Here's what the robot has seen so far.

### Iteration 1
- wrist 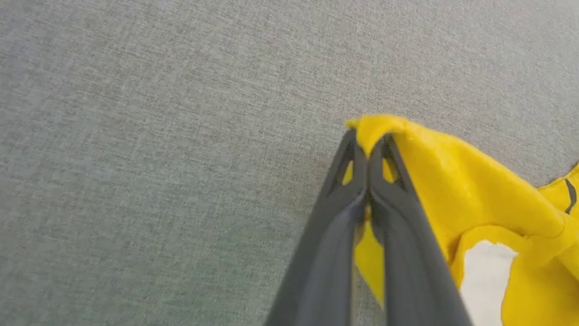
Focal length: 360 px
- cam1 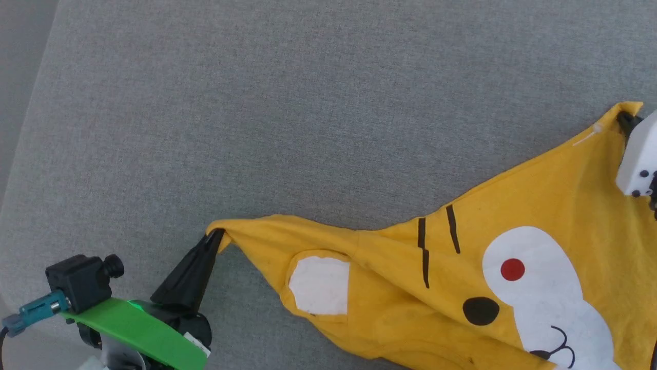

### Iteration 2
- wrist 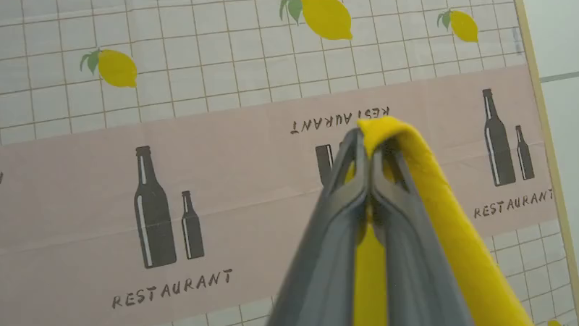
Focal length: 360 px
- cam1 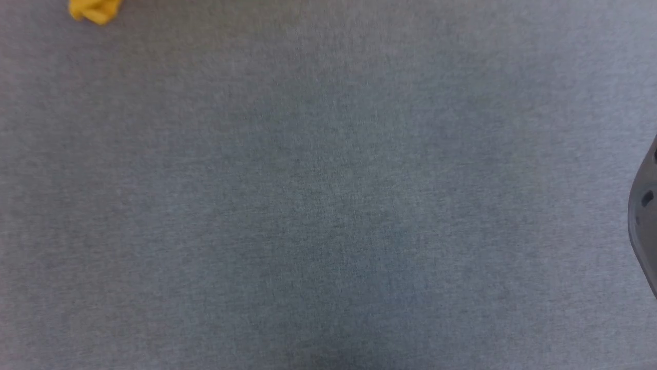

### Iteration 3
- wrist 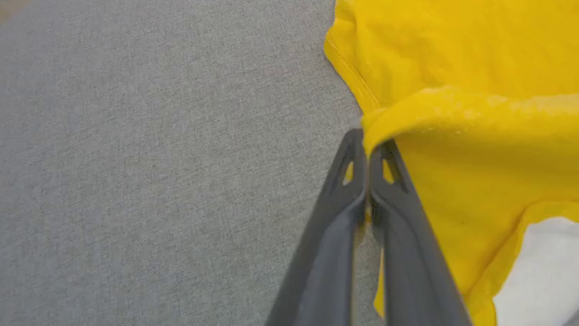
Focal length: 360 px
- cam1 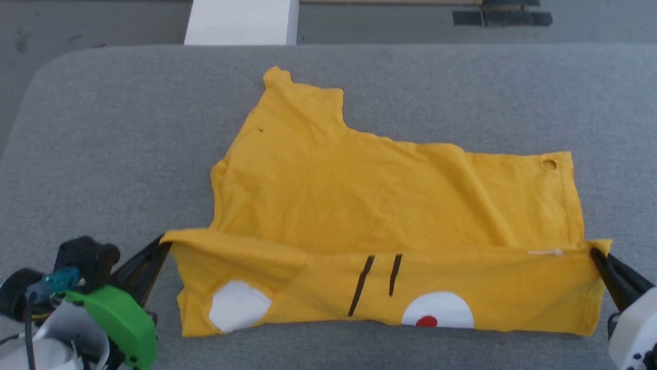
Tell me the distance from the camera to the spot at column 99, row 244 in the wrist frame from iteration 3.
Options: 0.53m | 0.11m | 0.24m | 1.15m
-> 0.24m
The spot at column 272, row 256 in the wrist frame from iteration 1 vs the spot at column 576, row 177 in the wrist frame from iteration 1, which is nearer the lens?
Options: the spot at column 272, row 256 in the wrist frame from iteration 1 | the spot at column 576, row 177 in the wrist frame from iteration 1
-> the spot at column 272, row 256 in the wrist frame from iteration 1
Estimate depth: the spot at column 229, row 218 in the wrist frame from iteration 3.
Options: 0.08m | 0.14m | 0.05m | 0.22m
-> 0.22m
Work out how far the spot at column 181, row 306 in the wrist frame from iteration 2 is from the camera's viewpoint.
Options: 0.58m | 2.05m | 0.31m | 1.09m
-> 0.58m
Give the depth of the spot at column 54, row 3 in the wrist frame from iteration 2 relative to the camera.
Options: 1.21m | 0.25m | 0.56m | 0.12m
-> 0.56m
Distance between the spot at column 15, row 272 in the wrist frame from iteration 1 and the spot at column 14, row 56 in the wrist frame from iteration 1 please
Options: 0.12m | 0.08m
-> 0.08m
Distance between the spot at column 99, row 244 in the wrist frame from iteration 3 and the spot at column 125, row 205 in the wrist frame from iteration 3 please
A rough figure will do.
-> 0.03m
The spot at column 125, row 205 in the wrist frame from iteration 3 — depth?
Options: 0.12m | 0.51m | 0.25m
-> 0.25m
